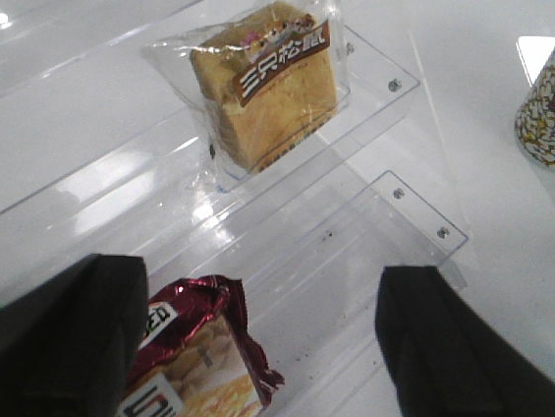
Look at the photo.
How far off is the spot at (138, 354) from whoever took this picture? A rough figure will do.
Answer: Around 22 centimeters
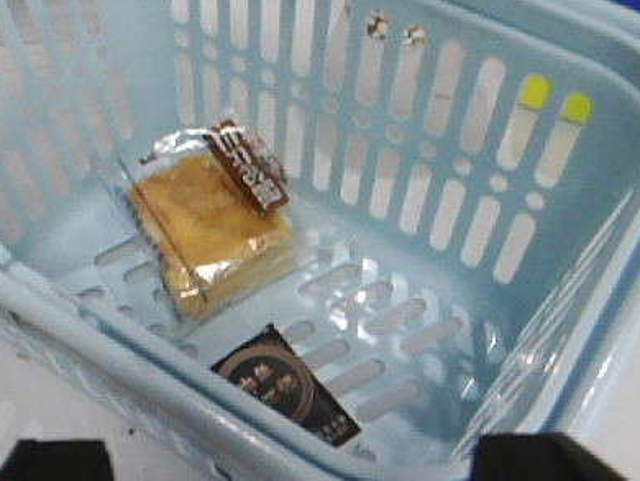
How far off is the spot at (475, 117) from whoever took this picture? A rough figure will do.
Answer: Around 37 centimeters
